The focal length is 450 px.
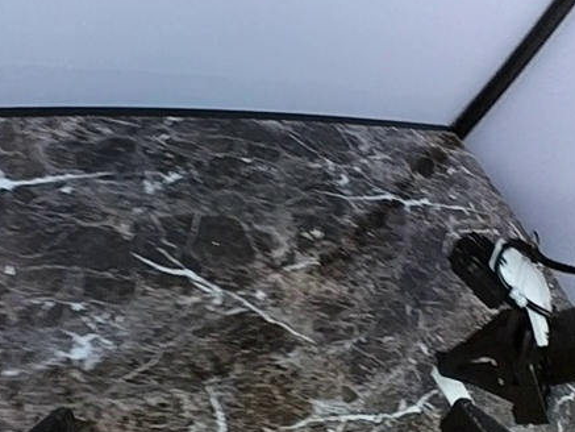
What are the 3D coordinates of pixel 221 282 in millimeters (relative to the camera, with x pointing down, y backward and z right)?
(57, -380, -56)

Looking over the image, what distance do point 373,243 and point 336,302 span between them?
105 mm

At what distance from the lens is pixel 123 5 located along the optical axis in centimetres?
37.7

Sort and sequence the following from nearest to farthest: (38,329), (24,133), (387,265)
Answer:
(38,329) < (24,133) < (387,265)

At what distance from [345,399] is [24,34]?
44.0 centimetres

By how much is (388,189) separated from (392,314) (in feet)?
0.633

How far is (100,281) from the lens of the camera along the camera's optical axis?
12.87 inches

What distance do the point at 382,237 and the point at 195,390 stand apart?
29.0 cm

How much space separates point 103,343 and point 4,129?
22.8cm

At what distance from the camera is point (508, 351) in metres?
0.295

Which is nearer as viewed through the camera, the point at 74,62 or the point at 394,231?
the point at 74,62

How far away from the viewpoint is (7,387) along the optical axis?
9.60 inches

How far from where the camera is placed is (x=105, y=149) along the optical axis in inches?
16.02

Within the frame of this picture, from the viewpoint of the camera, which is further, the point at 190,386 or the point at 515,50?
the point at 515,50

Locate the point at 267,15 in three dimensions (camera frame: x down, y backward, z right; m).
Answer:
(-0.221, -0.465, -0.020)

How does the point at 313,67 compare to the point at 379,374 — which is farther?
the point at 313,67

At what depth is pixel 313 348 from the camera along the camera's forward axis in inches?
15.01

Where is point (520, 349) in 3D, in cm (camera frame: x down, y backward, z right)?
(9.7, -28.8, 16.8)

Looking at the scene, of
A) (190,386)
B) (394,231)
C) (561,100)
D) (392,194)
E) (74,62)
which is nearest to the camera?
(190,386)

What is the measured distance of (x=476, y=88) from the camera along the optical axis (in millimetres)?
793

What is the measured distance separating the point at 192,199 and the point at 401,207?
0.925 ft

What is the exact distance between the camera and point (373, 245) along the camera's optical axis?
499mm

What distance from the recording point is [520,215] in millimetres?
793
